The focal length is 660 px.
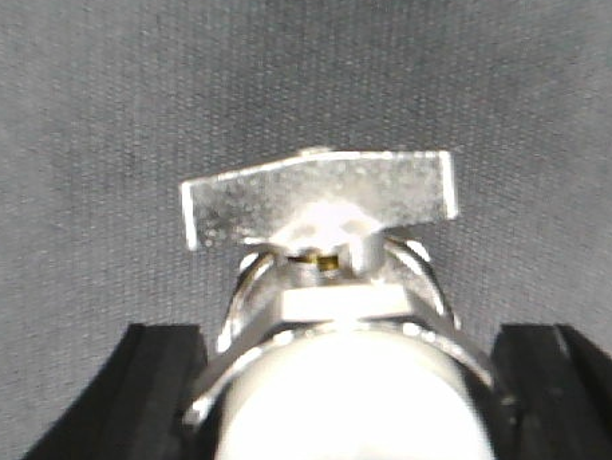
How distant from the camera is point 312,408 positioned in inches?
3.35

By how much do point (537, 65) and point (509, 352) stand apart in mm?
95

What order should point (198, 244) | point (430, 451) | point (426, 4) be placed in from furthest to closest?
point (426, 4)
point (198, 244)
point (430, 451)

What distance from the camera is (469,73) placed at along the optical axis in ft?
0.55

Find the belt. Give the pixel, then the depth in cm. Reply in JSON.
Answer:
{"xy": [564, 55], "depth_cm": 16.5}

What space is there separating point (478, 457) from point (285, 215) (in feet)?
0.16

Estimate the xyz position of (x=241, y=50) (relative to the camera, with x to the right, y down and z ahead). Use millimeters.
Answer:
(-16, -45, 166)

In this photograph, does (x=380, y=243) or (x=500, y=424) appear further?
(x=380, y=243)

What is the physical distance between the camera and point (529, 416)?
88mm

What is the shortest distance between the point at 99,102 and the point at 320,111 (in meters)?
0.06

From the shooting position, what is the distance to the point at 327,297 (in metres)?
0.10

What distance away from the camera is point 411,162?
0.11 meters

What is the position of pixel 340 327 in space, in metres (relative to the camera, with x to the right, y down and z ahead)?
(0.005, 0.014, 0.096)

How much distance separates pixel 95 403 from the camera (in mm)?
91

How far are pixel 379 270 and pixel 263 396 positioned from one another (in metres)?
0.04

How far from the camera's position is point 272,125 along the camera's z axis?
0.557 ft

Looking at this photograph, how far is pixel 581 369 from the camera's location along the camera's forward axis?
94 millimetres

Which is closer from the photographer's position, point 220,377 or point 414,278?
point 220,377
